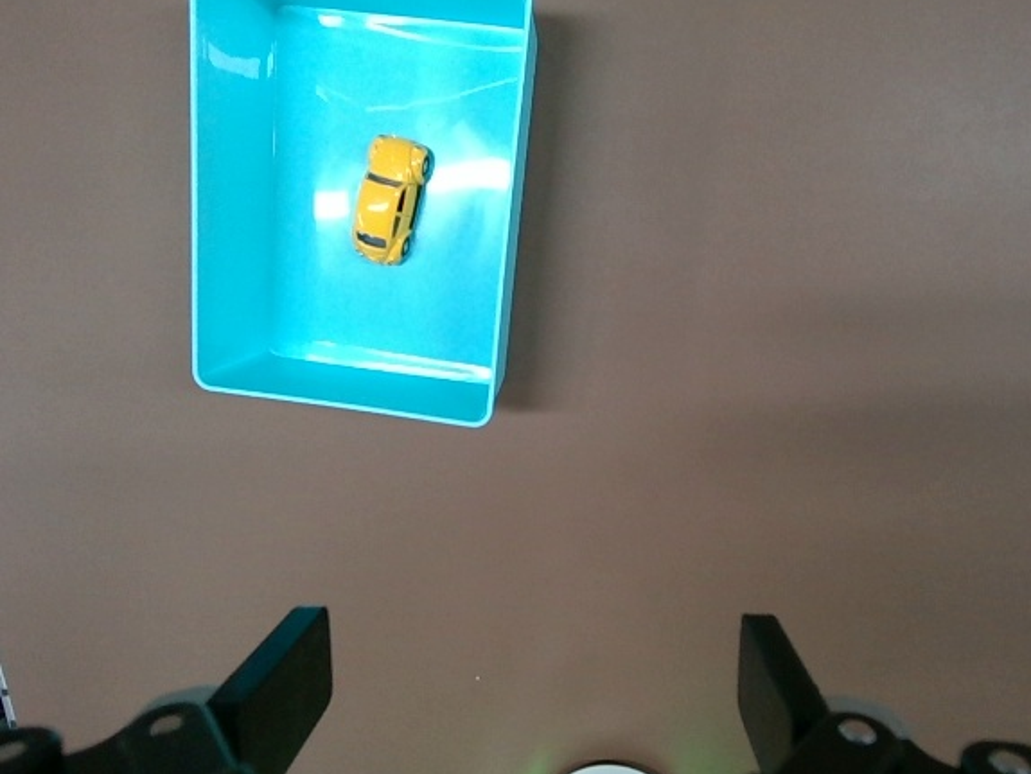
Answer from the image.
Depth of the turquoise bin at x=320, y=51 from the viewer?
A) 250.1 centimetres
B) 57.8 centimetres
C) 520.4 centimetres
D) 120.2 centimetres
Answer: B
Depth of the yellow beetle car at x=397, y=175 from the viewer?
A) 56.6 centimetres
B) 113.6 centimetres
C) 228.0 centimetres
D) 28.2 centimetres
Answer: A
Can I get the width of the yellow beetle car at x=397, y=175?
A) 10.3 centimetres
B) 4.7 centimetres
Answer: B
